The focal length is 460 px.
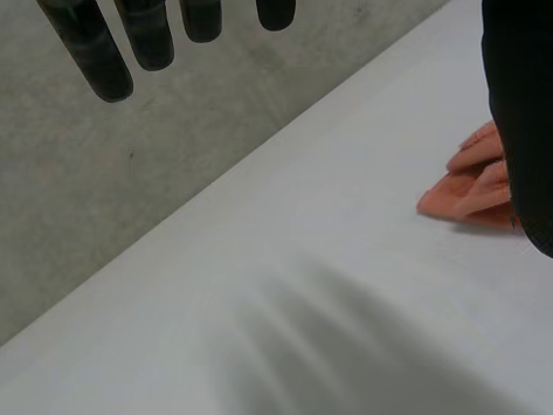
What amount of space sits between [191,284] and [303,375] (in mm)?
203

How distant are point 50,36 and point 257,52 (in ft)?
0.905

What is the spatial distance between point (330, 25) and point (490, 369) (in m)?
0.642

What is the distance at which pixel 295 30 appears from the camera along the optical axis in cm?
69.6

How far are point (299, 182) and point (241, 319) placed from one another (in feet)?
0.613

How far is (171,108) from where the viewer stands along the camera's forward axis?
2.132ft

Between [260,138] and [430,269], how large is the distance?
0.491m

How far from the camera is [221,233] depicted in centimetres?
48.1

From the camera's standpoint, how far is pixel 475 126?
34.5 centimetres

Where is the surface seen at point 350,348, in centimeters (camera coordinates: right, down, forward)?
(3.7, 7.2, 23.2)

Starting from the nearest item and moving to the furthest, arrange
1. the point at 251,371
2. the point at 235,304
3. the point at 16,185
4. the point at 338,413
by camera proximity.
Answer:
the point at 338,413 < the point at 251,371 < the point at 235,304 < the point at 16,185

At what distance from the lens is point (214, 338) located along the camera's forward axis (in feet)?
1.041

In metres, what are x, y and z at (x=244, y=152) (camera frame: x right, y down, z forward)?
(-0.047, -0.083, 0.697)

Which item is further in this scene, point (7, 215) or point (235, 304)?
point (7, 215)

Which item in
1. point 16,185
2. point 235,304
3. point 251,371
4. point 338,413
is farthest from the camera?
point 16,185

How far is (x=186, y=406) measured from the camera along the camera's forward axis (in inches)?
10.75

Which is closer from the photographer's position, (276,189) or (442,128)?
(442,128)

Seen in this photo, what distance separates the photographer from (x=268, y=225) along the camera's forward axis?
424 millimetres

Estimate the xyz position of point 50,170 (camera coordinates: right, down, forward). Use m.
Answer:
(-0.296, -0.049, 0.608)

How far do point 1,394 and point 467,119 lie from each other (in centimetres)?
52.0

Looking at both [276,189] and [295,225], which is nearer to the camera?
[295,225]

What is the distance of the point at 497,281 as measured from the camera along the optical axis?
0.211 m

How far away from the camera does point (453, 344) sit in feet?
0.646
